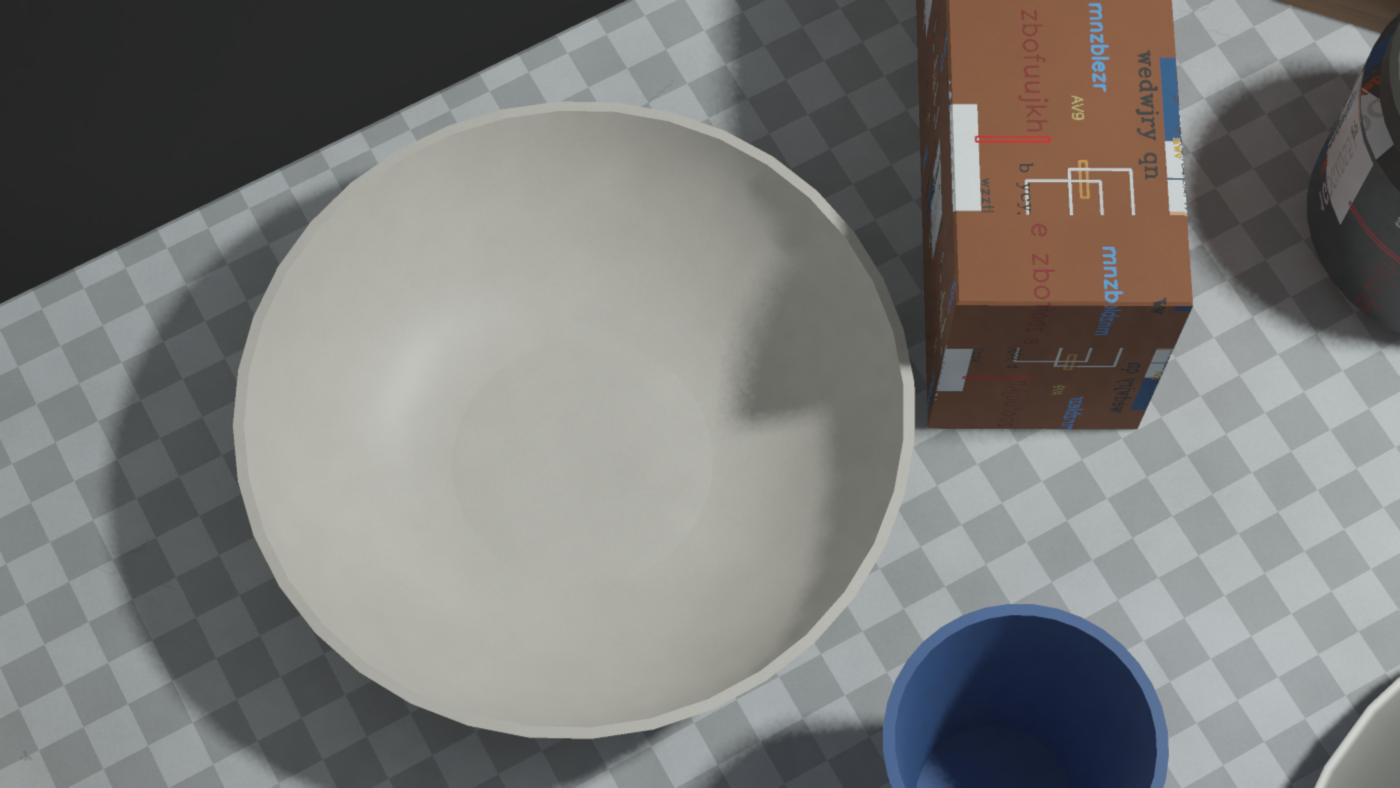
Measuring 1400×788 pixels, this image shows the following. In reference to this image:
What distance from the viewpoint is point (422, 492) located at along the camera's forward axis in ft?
2.404

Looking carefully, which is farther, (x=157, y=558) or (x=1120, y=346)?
(x=157, y=558)

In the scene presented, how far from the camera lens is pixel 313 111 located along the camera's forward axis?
5.905 ft

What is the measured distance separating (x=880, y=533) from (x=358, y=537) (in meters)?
0.150

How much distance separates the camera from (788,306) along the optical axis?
2.416 ft

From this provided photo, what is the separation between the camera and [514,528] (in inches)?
28.72

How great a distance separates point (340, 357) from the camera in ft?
2.396

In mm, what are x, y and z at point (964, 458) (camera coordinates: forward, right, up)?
(741, 78, -19)

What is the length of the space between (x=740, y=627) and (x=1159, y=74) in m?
0.190

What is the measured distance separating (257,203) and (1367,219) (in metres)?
0.329

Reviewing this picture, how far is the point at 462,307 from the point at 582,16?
3.630ft

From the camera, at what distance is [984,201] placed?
667mm

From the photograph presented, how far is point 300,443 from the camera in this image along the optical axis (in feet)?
2.346

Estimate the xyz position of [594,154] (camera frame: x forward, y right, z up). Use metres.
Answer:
(0.739, -0.031, 0.070)

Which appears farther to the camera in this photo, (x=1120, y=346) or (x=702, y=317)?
(x=702, y=317)

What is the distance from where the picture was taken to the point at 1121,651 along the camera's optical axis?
2.094ft

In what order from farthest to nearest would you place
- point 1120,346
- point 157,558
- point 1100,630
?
point 157,558 > point 1120,346 > point 1100,630

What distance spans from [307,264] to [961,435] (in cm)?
19.6

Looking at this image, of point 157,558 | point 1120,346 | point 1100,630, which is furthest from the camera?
point 157,558

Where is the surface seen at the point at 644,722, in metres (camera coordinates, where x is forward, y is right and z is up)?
(0.662, -0.015, -0.086)

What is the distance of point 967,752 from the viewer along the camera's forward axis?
2.314 ft

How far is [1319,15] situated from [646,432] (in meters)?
0.253

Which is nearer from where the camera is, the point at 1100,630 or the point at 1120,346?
the point at 1100,630
